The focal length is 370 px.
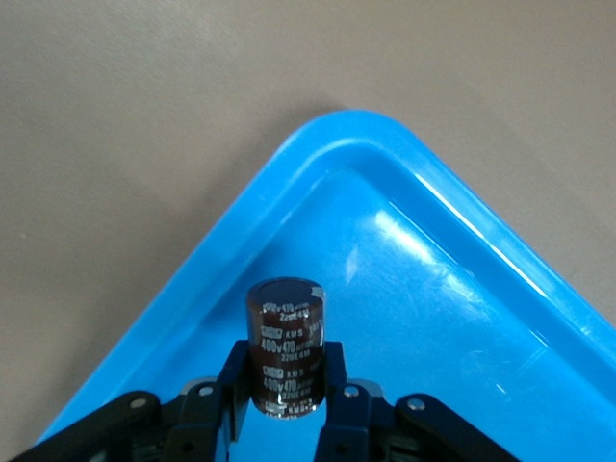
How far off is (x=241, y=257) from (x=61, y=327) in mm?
106

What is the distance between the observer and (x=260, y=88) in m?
0.17

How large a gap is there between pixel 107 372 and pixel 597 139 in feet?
0.85

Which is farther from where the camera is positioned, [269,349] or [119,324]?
[119,324]

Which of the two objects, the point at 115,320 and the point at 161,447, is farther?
the point at 115,320

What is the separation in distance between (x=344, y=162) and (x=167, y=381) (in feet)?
0.47

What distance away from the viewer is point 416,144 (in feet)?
0.49

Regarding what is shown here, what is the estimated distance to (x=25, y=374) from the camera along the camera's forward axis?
192 millimetres

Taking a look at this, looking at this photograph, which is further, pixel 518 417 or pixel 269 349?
pixel 518 417

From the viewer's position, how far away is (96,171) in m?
0.17

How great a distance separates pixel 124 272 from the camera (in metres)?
0.18

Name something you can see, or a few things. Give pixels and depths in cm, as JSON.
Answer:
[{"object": "tray floor", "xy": [433, 317], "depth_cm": 19.6}, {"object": "dark brown electrolytic capacitor", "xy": [286, 346], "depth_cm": 13.0}]

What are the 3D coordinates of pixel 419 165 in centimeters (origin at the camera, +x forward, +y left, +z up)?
(15.0, -4.4, 2.8)

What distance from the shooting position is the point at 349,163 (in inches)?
6.62

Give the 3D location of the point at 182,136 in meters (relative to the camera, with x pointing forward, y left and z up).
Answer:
(0.174, 0.060, 0.046)

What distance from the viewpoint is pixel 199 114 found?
0.17 m

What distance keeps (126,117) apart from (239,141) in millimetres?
52

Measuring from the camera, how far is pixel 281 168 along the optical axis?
0.15 metres
